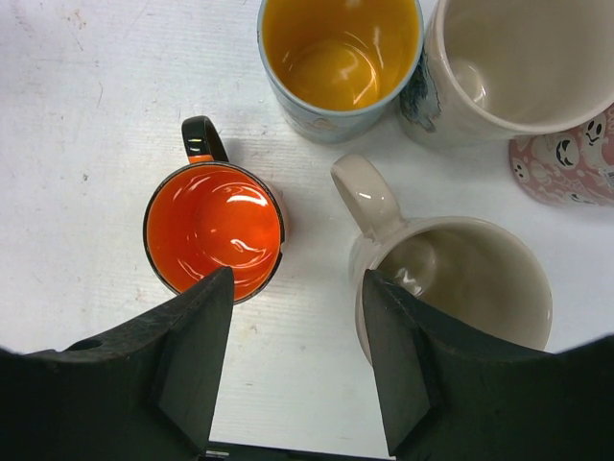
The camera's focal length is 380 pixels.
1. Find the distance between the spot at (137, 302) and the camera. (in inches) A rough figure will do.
13 in
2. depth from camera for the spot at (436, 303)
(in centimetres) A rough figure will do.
30 cm
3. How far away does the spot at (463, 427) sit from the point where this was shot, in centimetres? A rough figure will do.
6 cm
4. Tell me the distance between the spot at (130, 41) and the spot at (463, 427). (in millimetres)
347 mm
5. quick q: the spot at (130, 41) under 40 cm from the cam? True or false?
true
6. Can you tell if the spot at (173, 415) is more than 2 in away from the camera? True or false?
true
